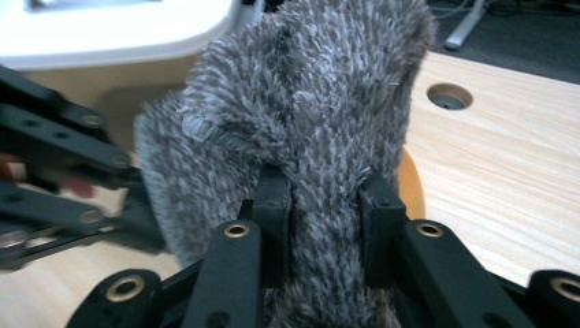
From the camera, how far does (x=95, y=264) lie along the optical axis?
245 mm

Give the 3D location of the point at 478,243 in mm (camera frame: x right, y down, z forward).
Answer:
(150, 63, 233)

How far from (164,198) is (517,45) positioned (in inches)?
75.28

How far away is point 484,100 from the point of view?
0.34 meters

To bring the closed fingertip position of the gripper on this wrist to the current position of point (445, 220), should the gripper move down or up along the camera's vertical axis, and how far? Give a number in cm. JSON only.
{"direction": "down", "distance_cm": 3.9}

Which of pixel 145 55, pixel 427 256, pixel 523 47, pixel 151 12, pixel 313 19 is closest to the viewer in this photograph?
pixel 427 256

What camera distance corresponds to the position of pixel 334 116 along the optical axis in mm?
82

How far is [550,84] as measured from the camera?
345mm

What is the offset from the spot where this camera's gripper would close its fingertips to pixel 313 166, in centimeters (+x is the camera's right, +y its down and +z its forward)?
(-0.2, -0.8, -3.1)

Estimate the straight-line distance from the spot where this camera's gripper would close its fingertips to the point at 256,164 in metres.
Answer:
0.03

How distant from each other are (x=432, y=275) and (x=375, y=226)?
2.0 cm

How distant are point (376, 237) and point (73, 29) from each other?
0.26m

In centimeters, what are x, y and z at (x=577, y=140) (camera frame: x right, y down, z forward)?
(28.4, -2.4, 29.0)

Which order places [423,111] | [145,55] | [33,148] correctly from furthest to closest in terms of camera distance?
[423,111] > [145,55] > [33,148]

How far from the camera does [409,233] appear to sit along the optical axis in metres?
0.07

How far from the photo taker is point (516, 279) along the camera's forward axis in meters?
0.21

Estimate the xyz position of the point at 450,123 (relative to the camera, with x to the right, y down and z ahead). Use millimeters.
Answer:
(173, -44, 316)

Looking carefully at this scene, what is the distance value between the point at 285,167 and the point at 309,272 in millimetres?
31

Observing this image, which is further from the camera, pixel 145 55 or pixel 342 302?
pixel 145 55

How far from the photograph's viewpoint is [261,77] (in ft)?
0.29

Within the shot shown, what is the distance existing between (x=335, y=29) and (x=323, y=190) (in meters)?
0.05

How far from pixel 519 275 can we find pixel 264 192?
0.769 feet

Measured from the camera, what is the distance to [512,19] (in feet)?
5.35

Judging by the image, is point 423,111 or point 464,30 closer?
point 423,111

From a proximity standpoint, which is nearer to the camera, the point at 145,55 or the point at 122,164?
the point at 122,164

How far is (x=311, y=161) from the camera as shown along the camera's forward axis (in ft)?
0.27

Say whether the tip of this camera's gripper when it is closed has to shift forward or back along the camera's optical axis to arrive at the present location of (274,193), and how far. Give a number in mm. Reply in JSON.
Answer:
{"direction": "back", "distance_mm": 33}
